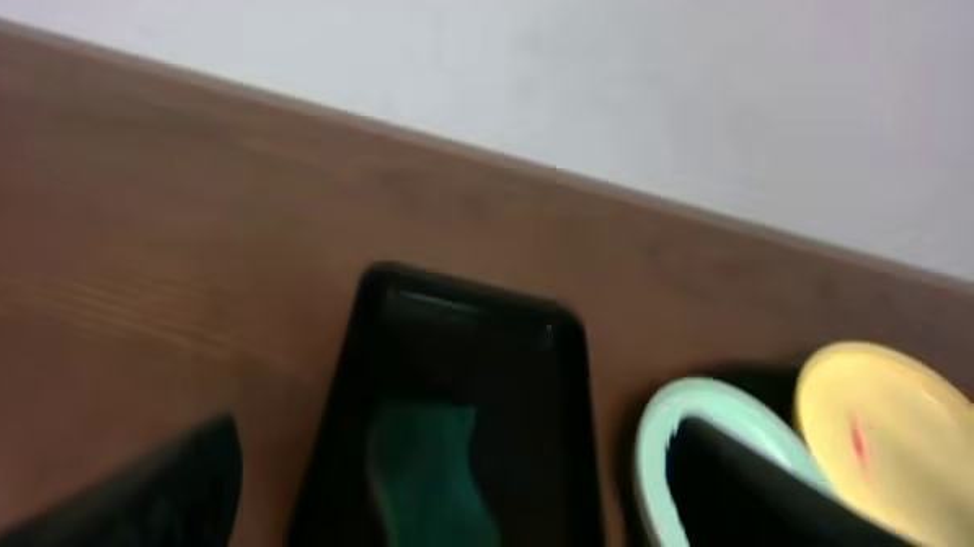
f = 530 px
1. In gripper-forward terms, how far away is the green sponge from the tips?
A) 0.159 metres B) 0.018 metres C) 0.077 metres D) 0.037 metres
A) 0.159 metres
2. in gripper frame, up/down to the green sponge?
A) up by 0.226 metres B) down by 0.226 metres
B) down by 0.226 metres
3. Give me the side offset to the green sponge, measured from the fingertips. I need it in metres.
left by 0.012 metres
